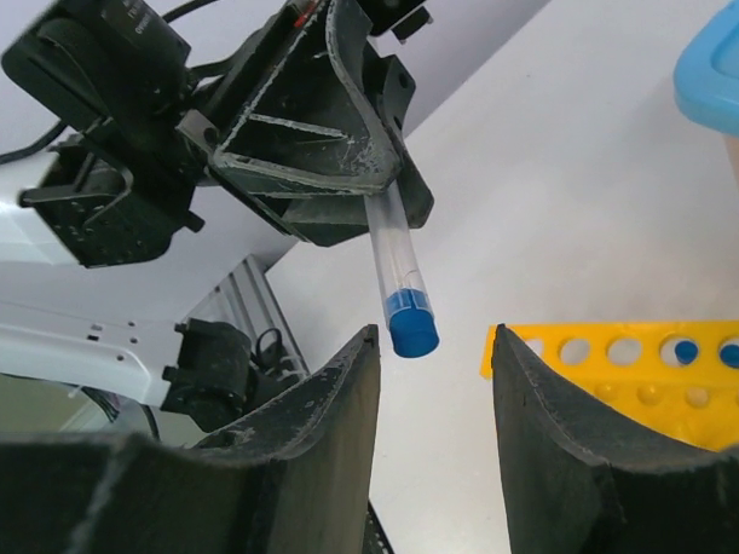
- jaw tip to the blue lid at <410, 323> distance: 1.5 centimeters
